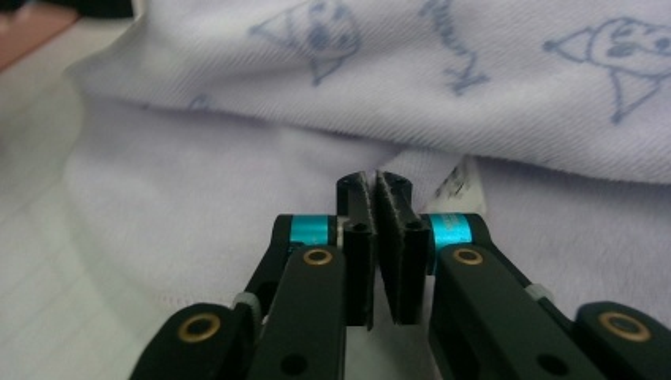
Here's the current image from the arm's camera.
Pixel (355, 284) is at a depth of 8 cm.
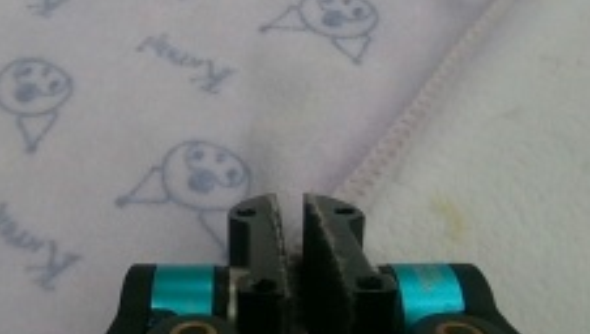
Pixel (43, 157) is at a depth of 13 cm.
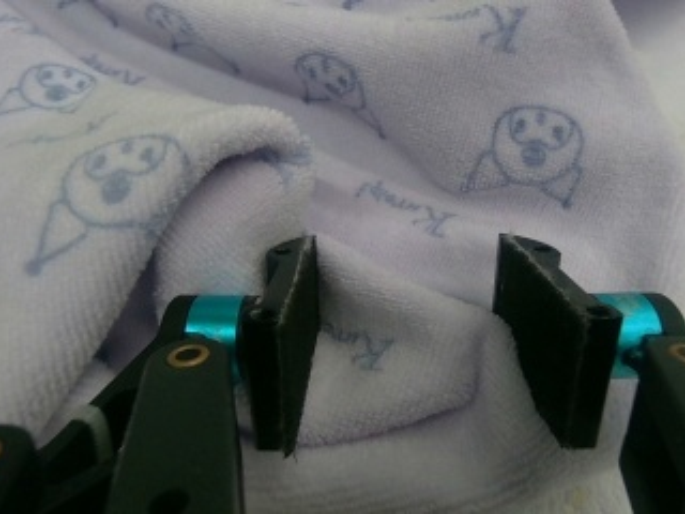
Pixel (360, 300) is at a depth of 10 cm.
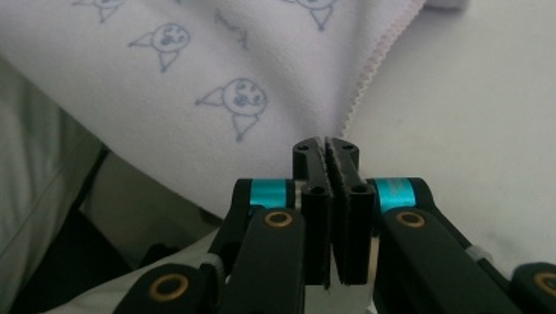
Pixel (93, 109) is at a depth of 15 cm.
